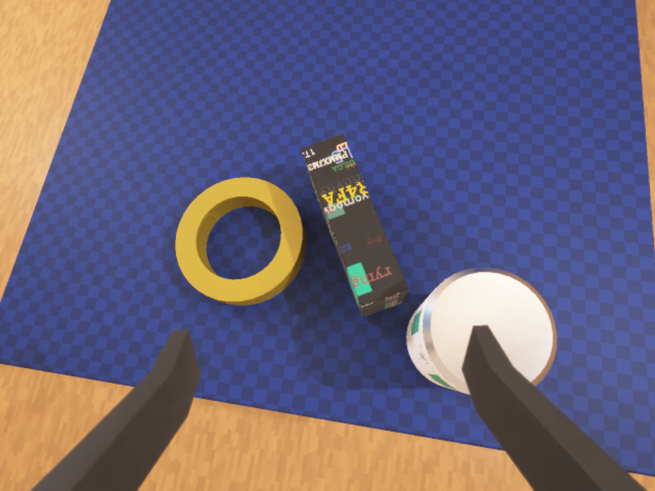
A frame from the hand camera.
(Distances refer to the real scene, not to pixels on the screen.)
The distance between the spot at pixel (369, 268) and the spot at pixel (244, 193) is 5.7 inches.
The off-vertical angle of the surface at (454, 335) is 90°.
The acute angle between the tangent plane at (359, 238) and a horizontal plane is 0°.
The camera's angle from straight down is 17°.
